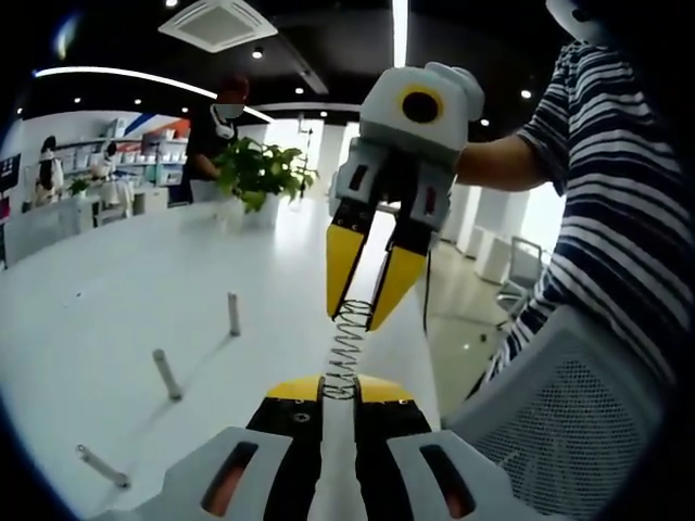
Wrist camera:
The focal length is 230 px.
From the camera's point of view, which is nearer: the spot at (517, 214) or the potted plant located at (261, 167)? Use a full sentence.
In the depth comparison of the spot at (517, 214) and the potted plant located at (261, 167), the closer one is the potted plant located at (261, 167).
From the camera's point of view, which is nearer: the spot at (329, 145) or the spot at (437, 204)? Use a full sentence.
In the depth comparison of the spot at (329, 145) and the spot at (437, 204), the closer one is the spot at (437, 204).
From the camera's point of view, which is nearer: the spot at (530, 280) or the spot at (302, 87)? Use a full sentence.
In the depth comparison of the spot at (530, 280) and the spot at (302, 87), the closer one is the spot at (530, 280).
From the camera's point of view, which is nearer: the spot at (391, 293) or the spot at (427, 373)? Use a full sentence.
In the depth comparison of the spot at (391, 293) and the spot at (427, 373), the closer one is the spot at (391, 293).
